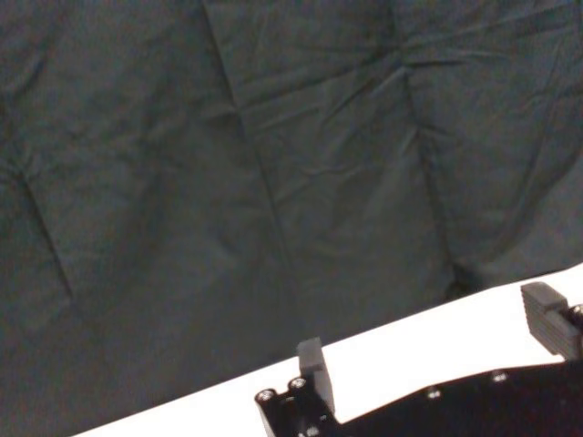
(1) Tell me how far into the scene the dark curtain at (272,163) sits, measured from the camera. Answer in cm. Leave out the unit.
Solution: 52
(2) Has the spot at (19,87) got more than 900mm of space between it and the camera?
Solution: no
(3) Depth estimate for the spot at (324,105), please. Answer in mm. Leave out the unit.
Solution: 519
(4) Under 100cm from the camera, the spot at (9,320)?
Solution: yes
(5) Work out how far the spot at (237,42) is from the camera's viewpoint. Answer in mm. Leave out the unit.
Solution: 485
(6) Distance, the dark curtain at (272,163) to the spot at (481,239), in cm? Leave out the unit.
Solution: 24
